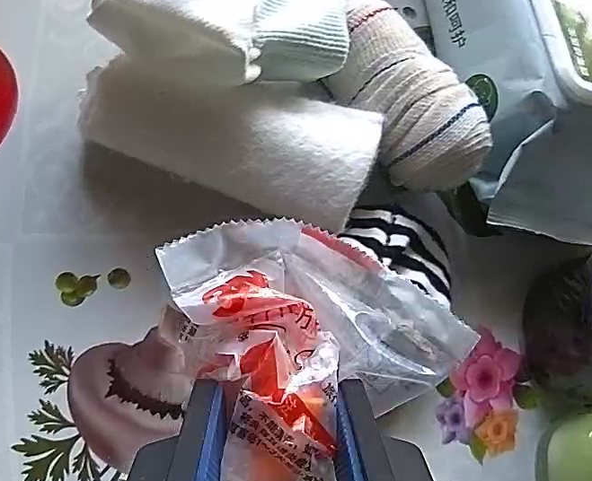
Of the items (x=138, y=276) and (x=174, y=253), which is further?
(x=138, y=276)

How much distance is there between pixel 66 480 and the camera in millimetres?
163

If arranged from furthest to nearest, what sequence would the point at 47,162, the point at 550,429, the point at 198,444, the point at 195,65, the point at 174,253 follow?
the point at 550,429
the point at 47,162
the point at 195,65
the point at 174,253
the point at 198,444

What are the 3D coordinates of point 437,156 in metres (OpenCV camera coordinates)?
(0.050, -0.030, 0.190)

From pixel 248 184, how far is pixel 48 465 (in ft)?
0.386

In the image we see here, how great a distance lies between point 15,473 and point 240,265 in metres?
0.114

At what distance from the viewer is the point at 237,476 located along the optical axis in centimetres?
11.1

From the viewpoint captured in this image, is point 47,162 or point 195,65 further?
point 47,162

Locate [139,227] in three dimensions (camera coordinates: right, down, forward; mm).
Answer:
(-55, -5, 191)

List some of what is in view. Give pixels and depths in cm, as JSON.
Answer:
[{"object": "rolled bandage", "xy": [419, 112], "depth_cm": 19.1}, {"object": "crinkly plastic packet", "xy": [286, 336], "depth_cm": 11.7}, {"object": "folded white sock", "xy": [220, 13], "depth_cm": 15.3}, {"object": "rolled white towel", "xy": [241, 140], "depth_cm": 17.8}]

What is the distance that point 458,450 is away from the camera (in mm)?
210

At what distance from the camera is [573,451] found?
200 millimetres

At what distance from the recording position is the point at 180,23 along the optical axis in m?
0.153

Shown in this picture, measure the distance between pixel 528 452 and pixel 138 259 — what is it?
187 mm

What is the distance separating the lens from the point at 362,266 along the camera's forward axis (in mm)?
126

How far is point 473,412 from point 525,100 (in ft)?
0.423

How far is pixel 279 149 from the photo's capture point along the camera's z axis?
0.179 meters

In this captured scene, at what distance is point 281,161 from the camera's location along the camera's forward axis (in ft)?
0.589
